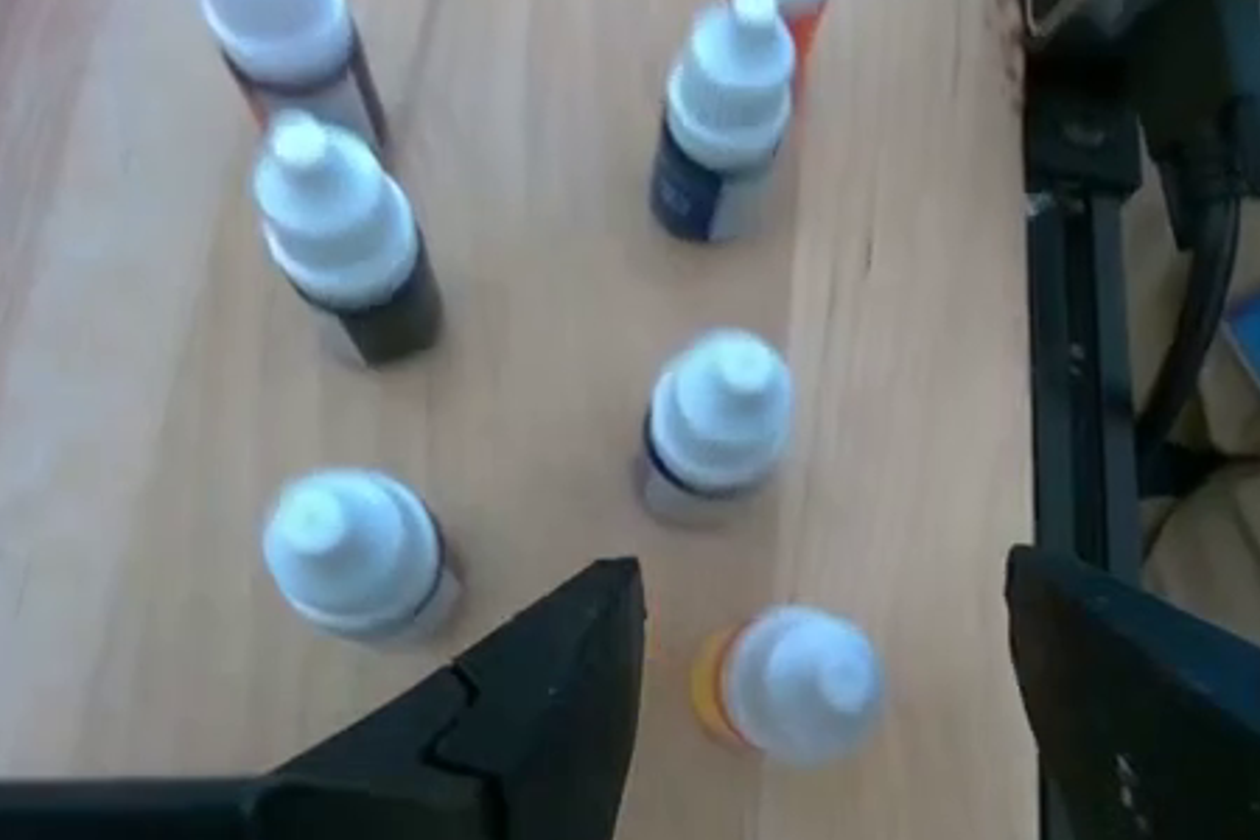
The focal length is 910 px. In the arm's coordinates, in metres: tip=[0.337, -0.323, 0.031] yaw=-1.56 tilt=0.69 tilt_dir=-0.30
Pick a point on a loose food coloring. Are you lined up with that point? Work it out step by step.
Loose food coloring: pixel (351, 236)
Spot straight below the gripper: (750, 602)
Offset right in the image ≈ -0.057 m
Offset up in the image ≈ 0.037 m
Image right, in the arm's axes = (cos(yaw), sin(yaw)) = (cos(-1.56), sin(-1.56)) = (0.011, -1.000)
Image up, in the arm's axes = (-sin(yaw), cos(yaw)) = (1.000, 0.011)
Move = offset right · image right + offset up · image up = -0.057 · (0.011, -1.000) + 0.037 · (1.000, 0.011) = (0.036, 0.057) m
New position = tip + move = (0.337, -0.323) + (0.036, 0.057) = (0.373, -0.266) m
Length of the move = √(0.036² + 0.057²) = 0.067 m
Lined up (within 0.02 m)? 0.067 ≥ 0.02, so no
